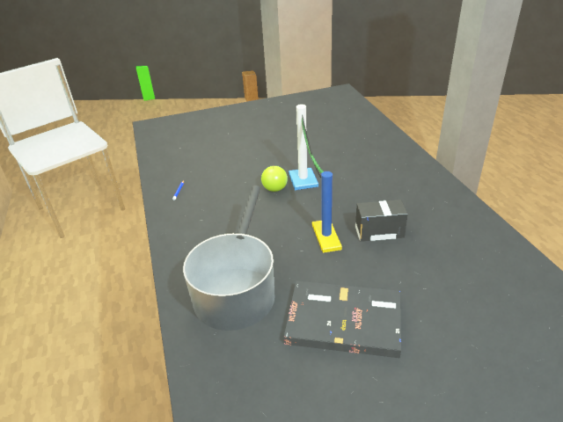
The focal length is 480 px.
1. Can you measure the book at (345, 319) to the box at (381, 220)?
approx. 0.31 metres
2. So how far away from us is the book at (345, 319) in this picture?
approx. 1.03 metres
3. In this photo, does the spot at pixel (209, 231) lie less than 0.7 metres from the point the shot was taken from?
no
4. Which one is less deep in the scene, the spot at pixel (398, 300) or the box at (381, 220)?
the spot at pixel (398, 300)
